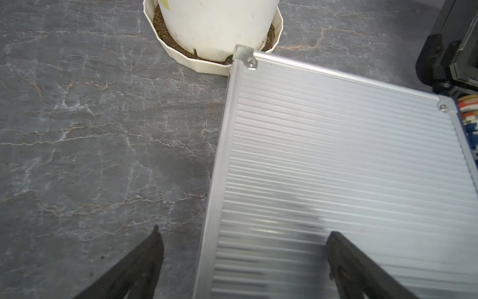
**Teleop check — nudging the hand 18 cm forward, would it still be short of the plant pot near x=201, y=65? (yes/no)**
No

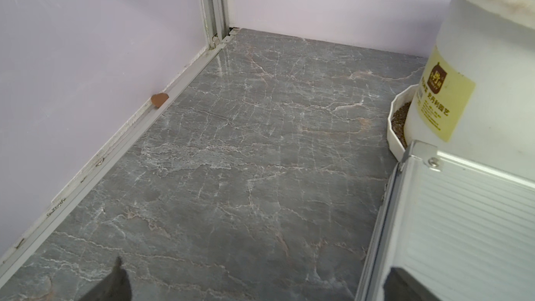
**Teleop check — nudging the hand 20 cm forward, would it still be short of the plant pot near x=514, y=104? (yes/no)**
No

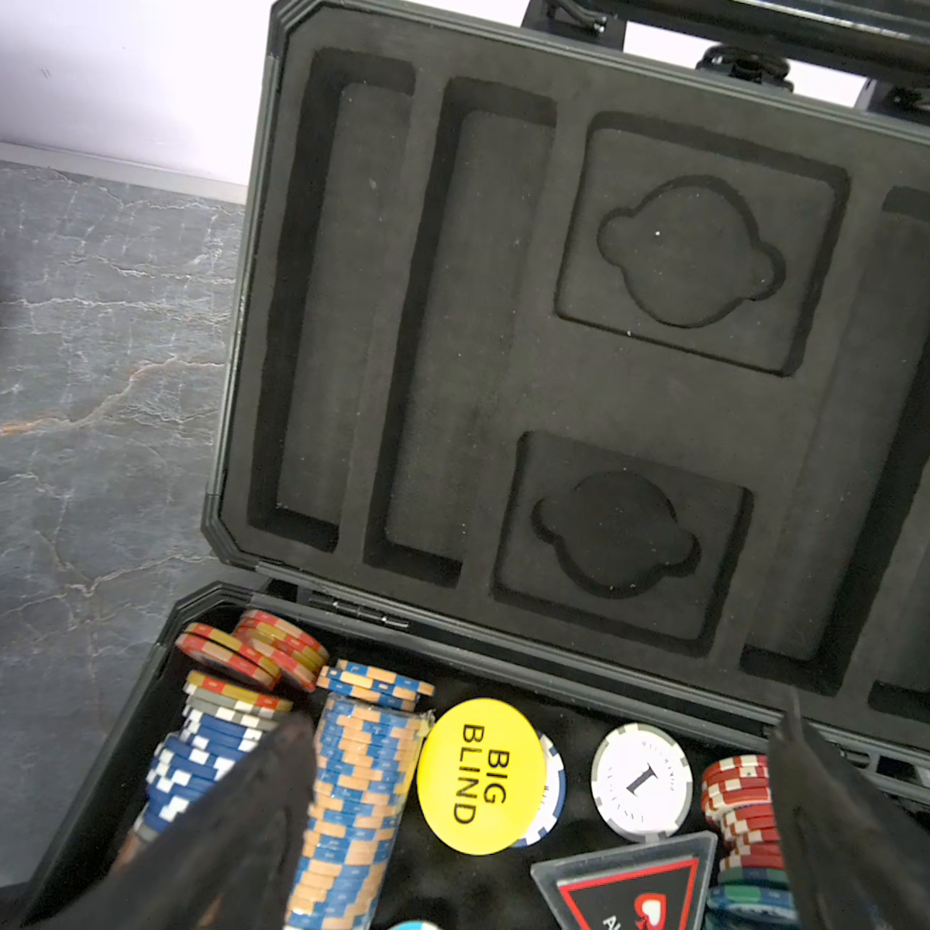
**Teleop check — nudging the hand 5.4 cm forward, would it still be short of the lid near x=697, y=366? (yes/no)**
Yes

